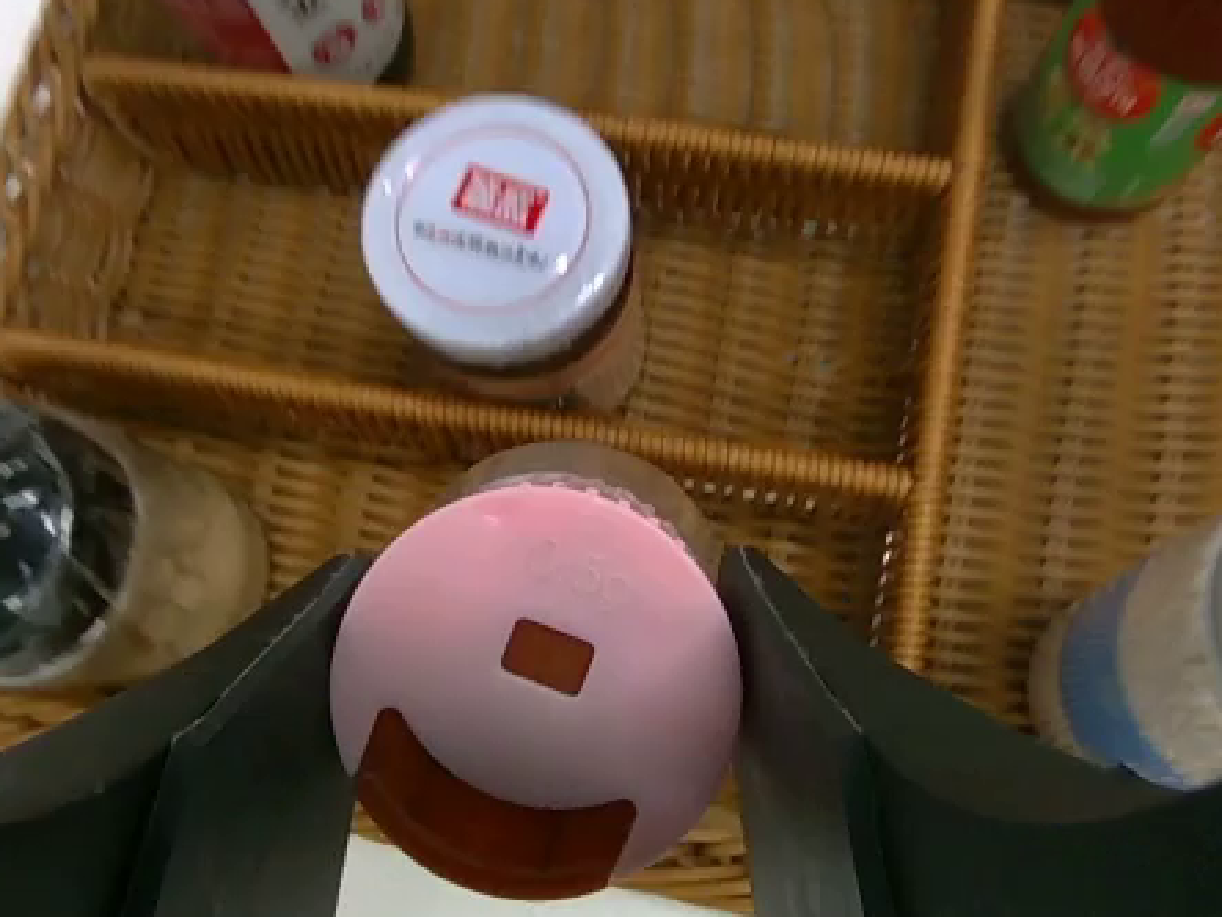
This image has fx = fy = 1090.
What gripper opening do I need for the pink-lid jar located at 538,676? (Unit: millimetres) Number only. 45
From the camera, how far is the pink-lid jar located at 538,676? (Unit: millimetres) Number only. 117
